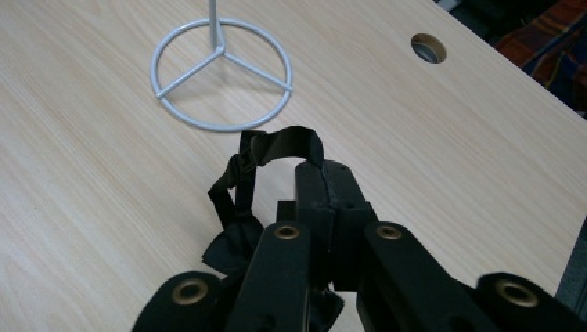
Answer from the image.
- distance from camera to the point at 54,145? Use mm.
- 240 millimeters
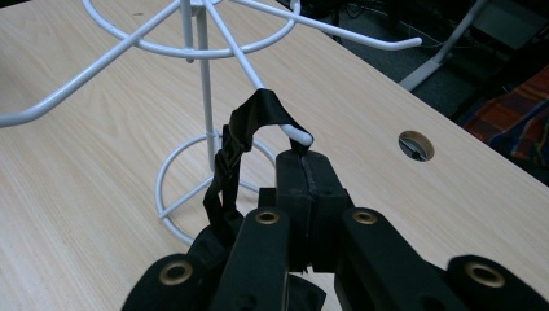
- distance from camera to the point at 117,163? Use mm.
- 299 millimeters
